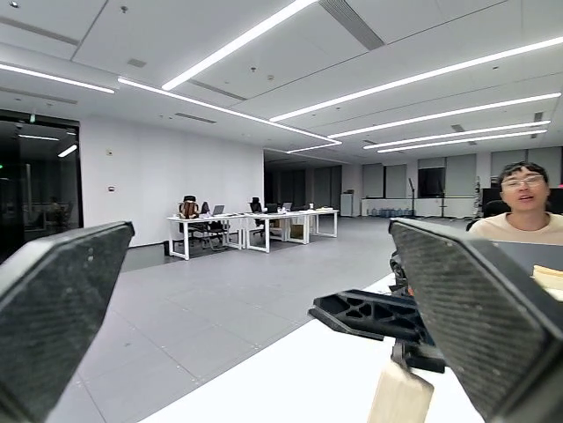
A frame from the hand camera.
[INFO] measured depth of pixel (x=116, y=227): 3.5 inches.
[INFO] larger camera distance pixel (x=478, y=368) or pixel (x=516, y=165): Pixel (x=516, y=165).
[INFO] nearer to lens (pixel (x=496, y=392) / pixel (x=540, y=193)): Pixel (x=496, y=392).
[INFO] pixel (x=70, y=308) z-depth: 3.0 inches.
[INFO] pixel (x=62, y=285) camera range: 2.8 inches.
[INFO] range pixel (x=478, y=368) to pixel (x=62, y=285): 4.5 inches.
